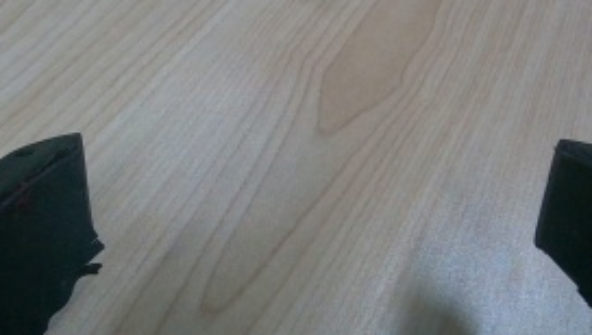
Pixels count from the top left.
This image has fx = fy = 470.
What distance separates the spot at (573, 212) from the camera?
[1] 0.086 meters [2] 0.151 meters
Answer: 1
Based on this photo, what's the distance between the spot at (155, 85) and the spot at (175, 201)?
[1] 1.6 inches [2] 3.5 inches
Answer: 1
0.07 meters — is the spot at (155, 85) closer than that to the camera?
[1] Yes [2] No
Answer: 2
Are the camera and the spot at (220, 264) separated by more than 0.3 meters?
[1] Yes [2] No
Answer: 2
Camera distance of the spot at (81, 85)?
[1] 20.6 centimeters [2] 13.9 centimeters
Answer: 2
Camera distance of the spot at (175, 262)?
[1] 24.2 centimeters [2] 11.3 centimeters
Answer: 2
